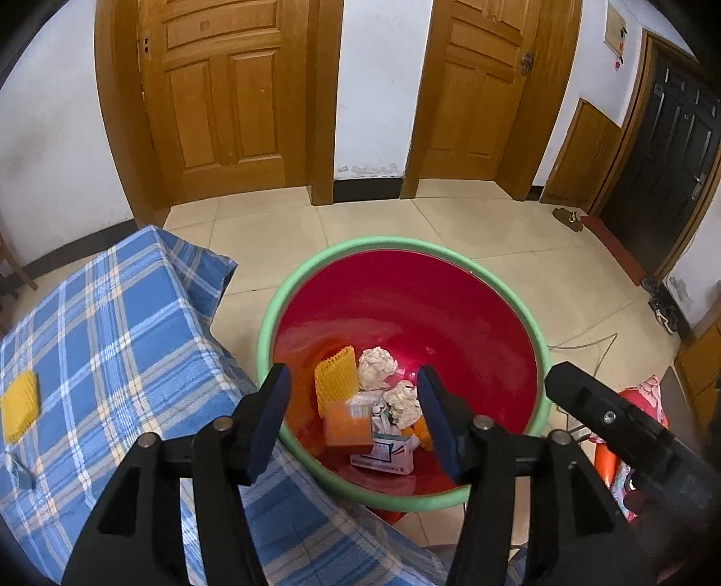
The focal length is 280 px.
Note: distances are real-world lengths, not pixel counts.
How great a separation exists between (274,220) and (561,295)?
1.372 m

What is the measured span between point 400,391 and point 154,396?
33.1 centimetres

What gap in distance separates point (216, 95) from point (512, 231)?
1630 millimetres

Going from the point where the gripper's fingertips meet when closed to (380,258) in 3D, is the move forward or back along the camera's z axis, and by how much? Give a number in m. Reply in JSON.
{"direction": "forward", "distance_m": 0.149}

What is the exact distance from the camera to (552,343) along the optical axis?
2.832 feet

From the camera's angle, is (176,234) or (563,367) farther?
(176,234)

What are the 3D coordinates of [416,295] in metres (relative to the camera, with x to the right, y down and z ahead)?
(0.069, -0.004, 0.323)

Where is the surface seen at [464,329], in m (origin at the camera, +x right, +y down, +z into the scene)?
(0.128, 0.037, 0.313)

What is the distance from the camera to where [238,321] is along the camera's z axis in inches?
32.77

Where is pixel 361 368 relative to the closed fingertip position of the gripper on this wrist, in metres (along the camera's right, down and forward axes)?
(0.006, 0.072, 0.280)

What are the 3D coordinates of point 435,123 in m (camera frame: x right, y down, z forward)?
(0.436, -0.979, 1.286)

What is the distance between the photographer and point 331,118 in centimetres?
94.2

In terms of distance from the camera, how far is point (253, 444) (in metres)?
0.069

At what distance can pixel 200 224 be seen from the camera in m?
1.132

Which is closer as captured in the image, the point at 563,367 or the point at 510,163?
the point at 563,367

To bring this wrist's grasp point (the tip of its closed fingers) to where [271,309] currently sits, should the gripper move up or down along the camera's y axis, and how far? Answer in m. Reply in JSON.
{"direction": "up", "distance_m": 0.026}

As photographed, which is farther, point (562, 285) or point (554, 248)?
point (554, 248)

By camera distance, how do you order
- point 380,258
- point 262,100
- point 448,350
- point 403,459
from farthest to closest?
point 262,100 > point 448,350 > point 403,459 > point 380,258

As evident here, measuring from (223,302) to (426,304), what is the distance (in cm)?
77.0

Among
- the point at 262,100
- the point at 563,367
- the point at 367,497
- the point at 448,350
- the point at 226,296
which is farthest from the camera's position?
the point at 262,100

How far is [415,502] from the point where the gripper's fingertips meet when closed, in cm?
10.3

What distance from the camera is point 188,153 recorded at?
1037 millimetres

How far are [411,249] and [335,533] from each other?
0.252m

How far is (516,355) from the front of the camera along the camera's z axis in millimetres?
231

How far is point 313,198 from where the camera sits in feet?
4.085

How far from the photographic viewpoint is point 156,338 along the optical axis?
0.562 ft

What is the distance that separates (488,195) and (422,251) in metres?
1.603
